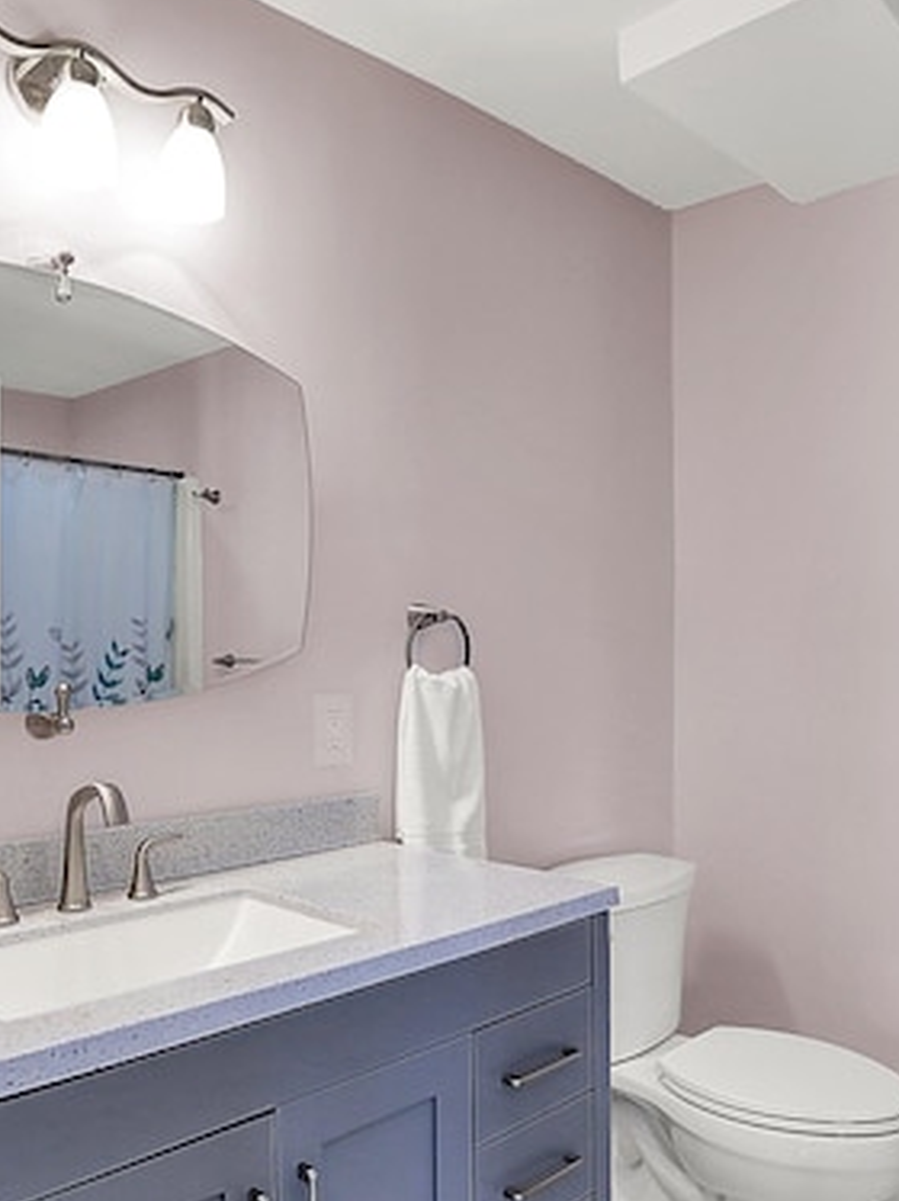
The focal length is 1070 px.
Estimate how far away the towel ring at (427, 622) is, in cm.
207.6
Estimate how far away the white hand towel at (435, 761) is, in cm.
200.4
